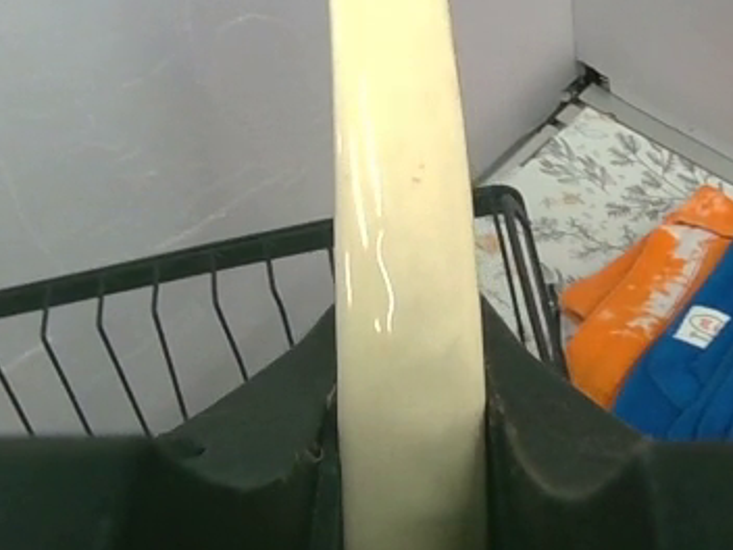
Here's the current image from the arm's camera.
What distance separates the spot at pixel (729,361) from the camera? It's 43.9 cm away.
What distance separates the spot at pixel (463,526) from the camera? It's 8.5 cm away.
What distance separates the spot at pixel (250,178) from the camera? It's 50.1 cm away.
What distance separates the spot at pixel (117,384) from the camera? It's 52.5 cm away.
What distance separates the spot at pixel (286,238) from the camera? It's 33.9 cm away.
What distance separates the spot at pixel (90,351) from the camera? It's 49.4 cm away.
